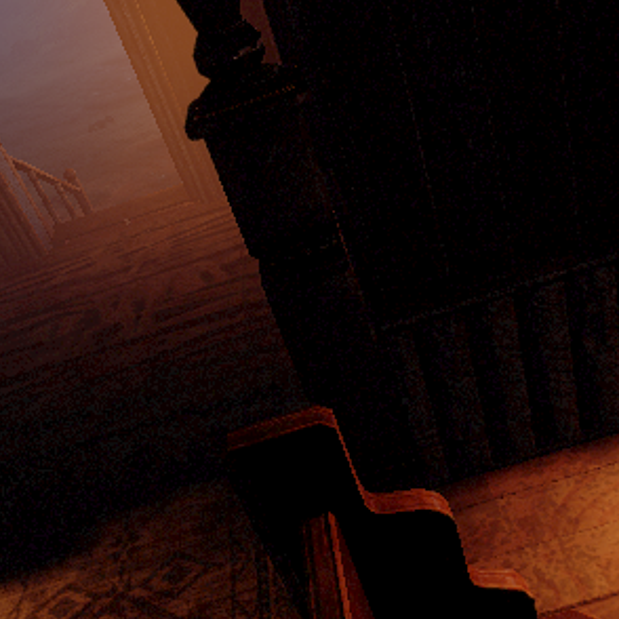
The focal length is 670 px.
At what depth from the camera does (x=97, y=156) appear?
41.5 feet

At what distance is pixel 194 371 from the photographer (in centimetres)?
391

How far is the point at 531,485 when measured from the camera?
8.52 ft

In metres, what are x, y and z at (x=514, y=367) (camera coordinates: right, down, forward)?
(0.76, 0.21, 2.45)

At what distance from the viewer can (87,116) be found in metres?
16.1

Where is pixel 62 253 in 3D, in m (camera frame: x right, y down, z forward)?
(-2.24, -0.50, 6.21)

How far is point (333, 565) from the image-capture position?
4.05 feet

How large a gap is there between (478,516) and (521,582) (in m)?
0.98

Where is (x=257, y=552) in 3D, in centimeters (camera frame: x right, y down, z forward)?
(-20, 98, 271)

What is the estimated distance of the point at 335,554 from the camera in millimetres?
1255

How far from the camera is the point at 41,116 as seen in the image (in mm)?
17886

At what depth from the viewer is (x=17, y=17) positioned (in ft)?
119

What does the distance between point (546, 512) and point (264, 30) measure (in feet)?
14.8

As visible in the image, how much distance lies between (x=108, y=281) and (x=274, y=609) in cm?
351

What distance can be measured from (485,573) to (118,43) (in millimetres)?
27959

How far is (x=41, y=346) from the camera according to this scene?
4754 mm
